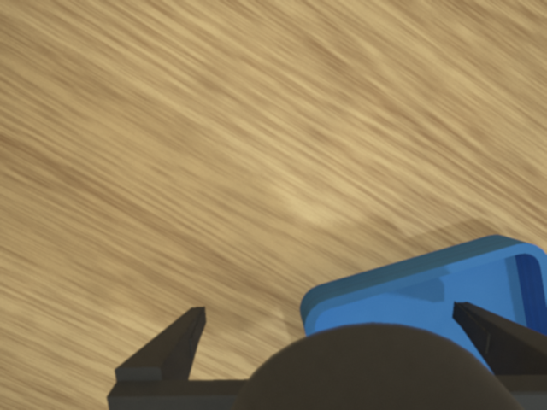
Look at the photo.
[request] Give me the direct distance from pixel 409,160 to pixel 304,231.
A) 26 mm B) 102 mm C) 13 mm D) 52 mm
[reply] D) 52 mm
[request] distance camera the tray at 434,299
A) 29 mm B) 61 mm C) 129 mm
[reply] C) 129 mm
[request] what is distance of pixel 304,231 to the camera
A) 67 mm B) 125 mm
[reply] B) 125 mm
[request] How far away from the viewer does pixel 398,59 sit?
A) 117 mm B) 79 mm C) 53 mm
[reply] A) 117 mm
